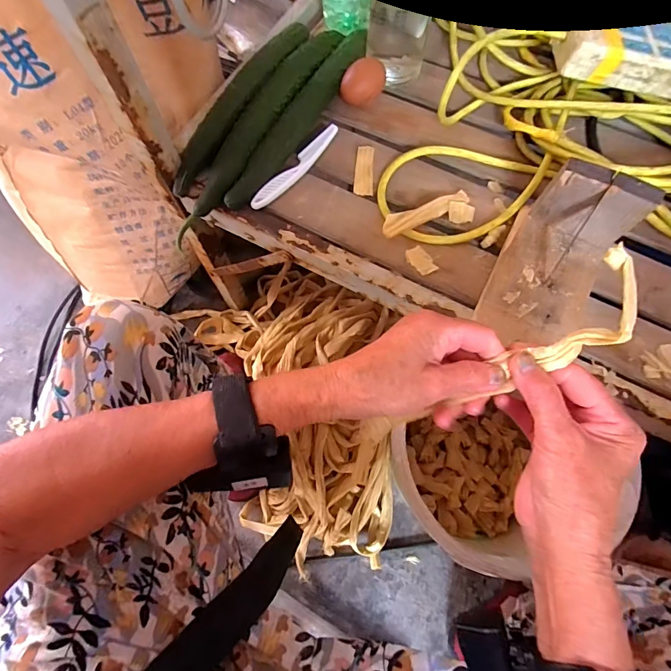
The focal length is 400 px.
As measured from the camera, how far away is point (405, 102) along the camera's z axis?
0.465 meters

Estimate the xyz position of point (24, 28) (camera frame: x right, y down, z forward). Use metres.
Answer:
(-0.291, -0.287, 0.373)

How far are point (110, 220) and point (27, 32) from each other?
235mm

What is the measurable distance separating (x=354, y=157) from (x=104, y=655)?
0.468m

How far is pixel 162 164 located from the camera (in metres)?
0.405

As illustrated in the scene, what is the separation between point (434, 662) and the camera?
28.4cm

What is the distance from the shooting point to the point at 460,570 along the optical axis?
0.624 meters

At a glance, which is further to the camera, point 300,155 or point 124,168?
point 124,168

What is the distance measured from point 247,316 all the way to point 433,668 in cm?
57.5

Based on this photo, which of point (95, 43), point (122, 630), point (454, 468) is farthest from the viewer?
point (454, 468)

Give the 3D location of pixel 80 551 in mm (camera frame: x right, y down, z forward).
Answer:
(-163, 138, 256)

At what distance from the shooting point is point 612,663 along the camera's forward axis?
0.200 meters

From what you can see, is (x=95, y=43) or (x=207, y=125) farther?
(x=207, y=125)

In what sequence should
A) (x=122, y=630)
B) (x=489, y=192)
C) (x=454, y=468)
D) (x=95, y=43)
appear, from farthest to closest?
1. (x=454, y=468)
2. (x=489, y=192)
3. (x=95, y=43)
4. (x=122, y=630)

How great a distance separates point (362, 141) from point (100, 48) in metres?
0.253

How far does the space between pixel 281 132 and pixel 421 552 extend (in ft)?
2.060

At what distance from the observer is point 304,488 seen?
24.61 inches

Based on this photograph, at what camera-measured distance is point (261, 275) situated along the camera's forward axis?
77.0 centimetres

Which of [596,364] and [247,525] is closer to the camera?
[596,364]

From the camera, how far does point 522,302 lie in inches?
14.25

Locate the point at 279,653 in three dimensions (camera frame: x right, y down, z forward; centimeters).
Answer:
(-3.9, 22.1, 27.8)

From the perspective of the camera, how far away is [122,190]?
54.8 centimetres

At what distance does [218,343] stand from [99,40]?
489 millimetres
